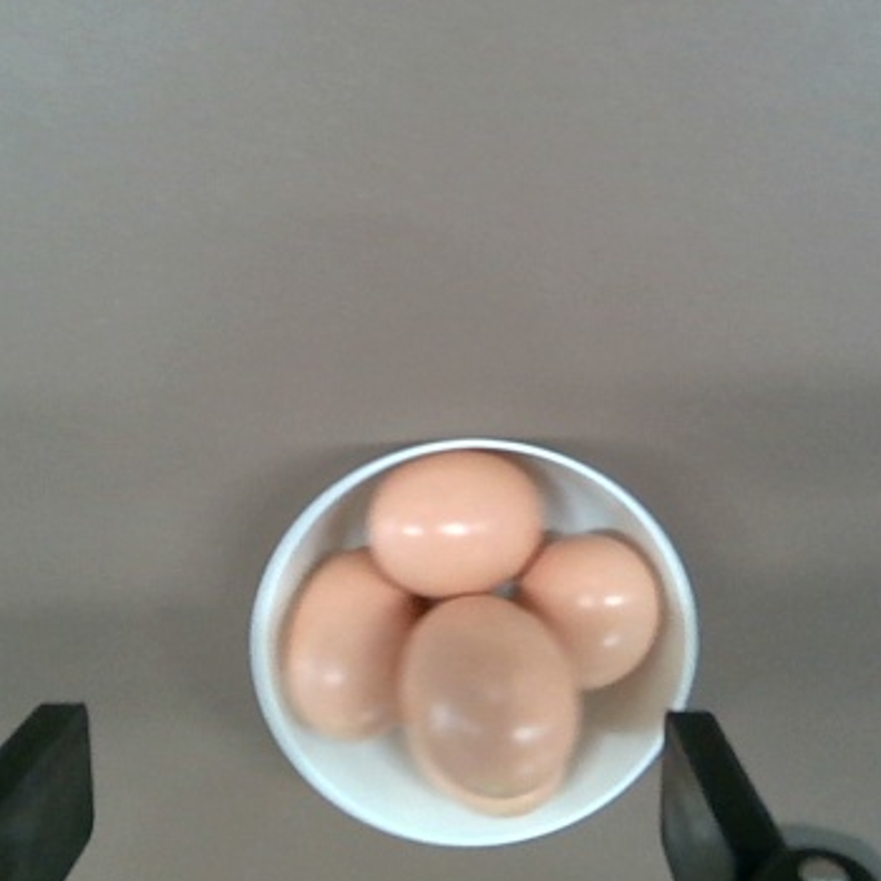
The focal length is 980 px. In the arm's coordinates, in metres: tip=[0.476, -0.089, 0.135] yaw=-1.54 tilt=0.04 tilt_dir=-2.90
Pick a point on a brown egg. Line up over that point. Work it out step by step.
Brown egg: pixel (590, 585)
Going straight down, the gripper lands at: (400, 547)
Error right in the image ≈ 0.052 m
Error up in the image ≈ -0.014 m
Image right, in the arm's axes = (cos(yaw), sin(yaw)) = (cos(-1.54), sin(-1.54)) = (0.031, -1.000)
Image up, in the arm's axes = (-sin(yaw), cos(yaw)) = (1.000, 0.031)
Move = error right · image right + error up · image up = 0.052 · (0.031, -1.000) + (-0.014) · (1.000, 0.031) = (-0.012, -0.052) m
New position = tip + move = (0.476, -0.089) + (-0.012, -0.052) = (0.464, -0.141) m
Distance to move = √((-0.012)² + (-0.052)²) = 0.053 m
Lined up already (within 0.02 m)? 0.053 ≥ 0.02, so no
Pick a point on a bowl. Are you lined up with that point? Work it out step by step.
Bowl: pixel (373, 781)
Going straight down, the gripper lands at: (400, 547)
Error right in the image ≈ -0.009 m
Error up in the image ≈ -0.074 m
Image right, in the arm's axes = (cos(yaw), sin(yaw)) = (cos(-1.54), sin(-1.54)) = (0.031, -1.000)
Image up, in the arm's axes = (-sin(yaw), cos(yaw)) = (1.000, 0.031)
Move = error right · image right + error up · image up = -0.009 · (0.031, -1.000) + (-0.074) · (1.000, 0.031) = (-0.074, 0.007) m
New position = tip + move = (0.476, -0.089) + (-0.074, 0.007) = (0.402, -0.082) m
Distance to move = √((-0.074)² + 0.007²) = 0.074 m
Lined up (within 0.02 m)? 0.074 ≥ 0.02, so no
